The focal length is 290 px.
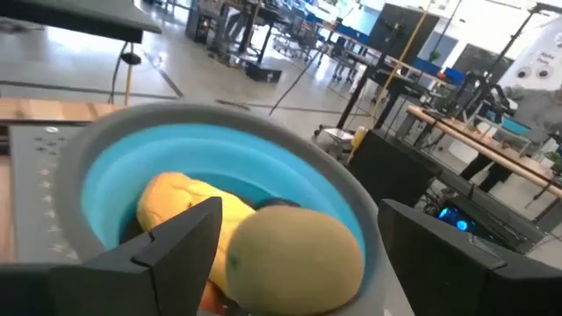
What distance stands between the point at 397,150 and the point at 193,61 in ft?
9.701

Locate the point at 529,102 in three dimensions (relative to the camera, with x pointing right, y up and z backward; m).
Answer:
(2.041, 0.470, -2.287)

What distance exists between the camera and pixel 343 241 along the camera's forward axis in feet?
0.443

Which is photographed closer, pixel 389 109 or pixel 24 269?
pixel 24 269

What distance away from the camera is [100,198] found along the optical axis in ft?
0.547

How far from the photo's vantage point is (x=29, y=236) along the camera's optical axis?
0.180m

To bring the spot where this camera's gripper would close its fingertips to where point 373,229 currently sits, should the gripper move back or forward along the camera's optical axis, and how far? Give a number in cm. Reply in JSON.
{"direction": "forward", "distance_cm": 8.4}

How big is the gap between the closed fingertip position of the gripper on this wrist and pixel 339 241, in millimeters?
36

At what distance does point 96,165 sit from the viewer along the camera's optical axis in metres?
0.167

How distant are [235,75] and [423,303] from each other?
13.699 feet

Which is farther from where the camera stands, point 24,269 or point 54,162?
point 54,162

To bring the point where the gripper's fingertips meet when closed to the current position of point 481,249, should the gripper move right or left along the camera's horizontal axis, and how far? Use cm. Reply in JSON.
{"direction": "right", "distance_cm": 3.7}

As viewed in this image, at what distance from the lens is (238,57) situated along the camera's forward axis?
4226 millimetres

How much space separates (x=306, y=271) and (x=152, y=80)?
3.162 metres

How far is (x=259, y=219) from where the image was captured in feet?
0.440

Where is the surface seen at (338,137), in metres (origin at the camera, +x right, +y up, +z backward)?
(0.637, 0.241, -3.010)

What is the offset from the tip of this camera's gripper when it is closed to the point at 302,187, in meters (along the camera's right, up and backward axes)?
(0.011, -0.005, -0.141)

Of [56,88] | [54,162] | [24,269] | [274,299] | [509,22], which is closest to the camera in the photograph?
[24,269]

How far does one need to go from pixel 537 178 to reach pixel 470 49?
8.591 ft

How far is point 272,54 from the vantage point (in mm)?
4747

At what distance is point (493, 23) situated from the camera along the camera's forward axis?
3499 mm

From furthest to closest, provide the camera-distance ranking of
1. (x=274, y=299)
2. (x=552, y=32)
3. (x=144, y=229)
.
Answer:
(x=552, y=32) → (x=144, y=229) → (x=274, y=299)

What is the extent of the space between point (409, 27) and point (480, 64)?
191.8cm

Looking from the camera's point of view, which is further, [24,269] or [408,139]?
[408,139]

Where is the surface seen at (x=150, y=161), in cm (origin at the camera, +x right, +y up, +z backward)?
(-9.5, -0.1, -21.2)

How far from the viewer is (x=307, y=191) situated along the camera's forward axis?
246mm

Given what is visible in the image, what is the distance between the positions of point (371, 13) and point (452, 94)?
72.13 inches
